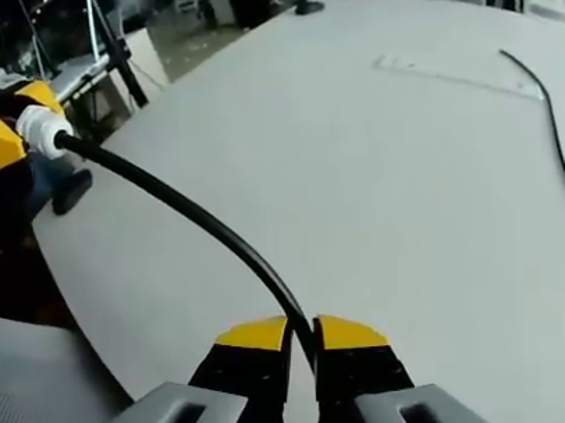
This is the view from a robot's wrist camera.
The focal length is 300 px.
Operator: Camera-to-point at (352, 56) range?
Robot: about 49.8 cm
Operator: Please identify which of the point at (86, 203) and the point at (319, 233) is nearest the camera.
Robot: the point at (319, 233)
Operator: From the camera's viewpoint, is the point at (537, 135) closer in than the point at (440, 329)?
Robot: nope
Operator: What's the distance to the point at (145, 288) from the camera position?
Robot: about 28.0 cm
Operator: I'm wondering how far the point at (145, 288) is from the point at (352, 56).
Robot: about 52.0 cm
